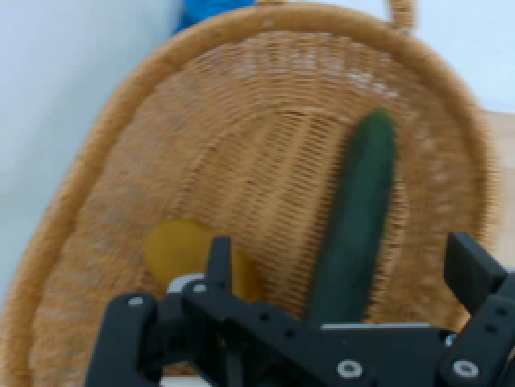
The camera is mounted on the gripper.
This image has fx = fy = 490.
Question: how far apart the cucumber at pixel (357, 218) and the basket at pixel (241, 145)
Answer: 0.125 meters

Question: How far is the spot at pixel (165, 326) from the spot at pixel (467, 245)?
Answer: 0.105 meters

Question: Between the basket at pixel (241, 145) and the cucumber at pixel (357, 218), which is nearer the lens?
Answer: The cucumber

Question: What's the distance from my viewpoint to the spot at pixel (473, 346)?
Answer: 0.100 meters

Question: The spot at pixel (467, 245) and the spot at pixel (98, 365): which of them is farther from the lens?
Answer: The spot at pixel (467, 245)

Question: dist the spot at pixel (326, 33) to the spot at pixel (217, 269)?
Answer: 0.242 meters

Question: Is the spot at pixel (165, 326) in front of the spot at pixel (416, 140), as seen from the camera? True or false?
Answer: True

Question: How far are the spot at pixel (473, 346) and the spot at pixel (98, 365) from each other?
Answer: 0.077 meters

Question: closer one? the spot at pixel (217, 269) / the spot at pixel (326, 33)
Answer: The spot at pixel (217, 269)

